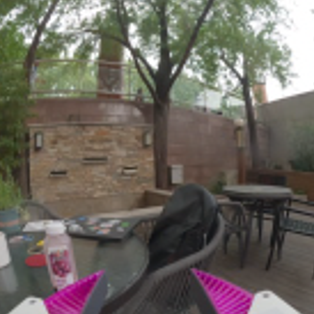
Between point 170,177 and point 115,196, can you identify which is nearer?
point 115,196

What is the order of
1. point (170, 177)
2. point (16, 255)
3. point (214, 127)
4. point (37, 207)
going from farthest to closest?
point (214, 127) → point (170, 177) → point (37, 207) → point (16, 255)

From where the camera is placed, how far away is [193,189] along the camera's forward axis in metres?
0.845

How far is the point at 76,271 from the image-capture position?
430 millimetres

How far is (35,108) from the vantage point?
10.145ft

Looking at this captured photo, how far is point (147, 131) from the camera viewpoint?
4.201m

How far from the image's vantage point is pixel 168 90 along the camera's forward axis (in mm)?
4225

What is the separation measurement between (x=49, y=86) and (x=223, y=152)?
461.7cm

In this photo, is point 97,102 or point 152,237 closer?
point 152,237

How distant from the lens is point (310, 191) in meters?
4.403

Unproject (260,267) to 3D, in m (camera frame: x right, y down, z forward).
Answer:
(1.124, 1.108, 1.682)

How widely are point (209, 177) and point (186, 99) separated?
2.084 m

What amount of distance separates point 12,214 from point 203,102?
504.1 cm

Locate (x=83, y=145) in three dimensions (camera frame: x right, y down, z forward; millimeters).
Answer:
(-1331, -245, 3505)

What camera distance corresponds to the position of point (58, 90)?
11.022ft

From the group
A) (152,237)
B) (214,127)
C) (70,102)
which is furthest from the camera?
(214,127)

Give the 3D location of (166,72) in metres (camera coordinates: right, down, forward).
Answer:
(0.207, -1.869, 4.097)

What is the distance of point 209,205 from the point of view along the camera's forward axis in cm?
72.4

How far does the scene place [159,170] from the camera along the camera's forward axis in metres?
4.260

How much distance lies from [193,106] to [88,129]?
2658mm

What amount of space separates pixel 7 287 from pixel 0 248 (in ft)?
0.476

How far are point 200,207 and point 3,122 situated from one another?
302.9cm

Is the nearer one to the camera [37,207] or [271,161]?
[37,207]
